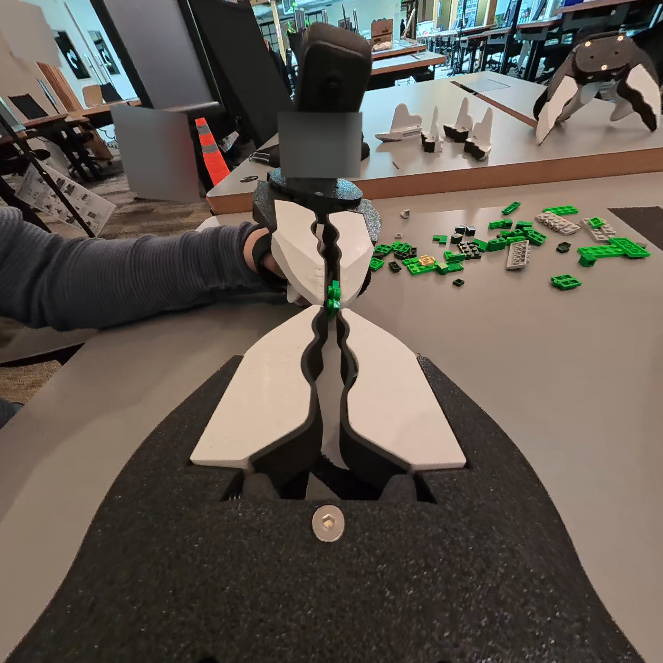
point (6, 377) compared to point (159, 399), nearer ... point (159, 399)
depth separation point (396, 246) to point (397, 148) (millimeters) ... 201
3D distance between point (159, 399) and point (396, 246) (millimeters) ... 288
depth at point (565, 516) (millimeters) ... 138
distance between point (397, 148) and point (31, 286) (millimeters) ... 580
